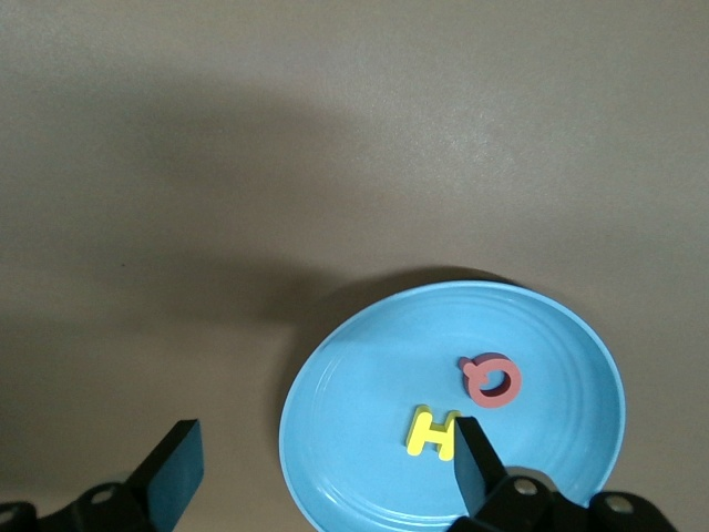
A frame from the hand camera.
Is it the blue plate near 355,444 or the point at 208,103 that's closer to the camera? Answer: the point at 208,103
Distance of the point at 96,275 from camera < 0.6 meters? Answer: yes
how much farther is the point at 249,502 compared to the point at 227,244
(in meters) Answer: about 0.051 meters
How far does the point at 279,225 lie from the point of view of this shot (meters)? Answer: about 0.226 meters
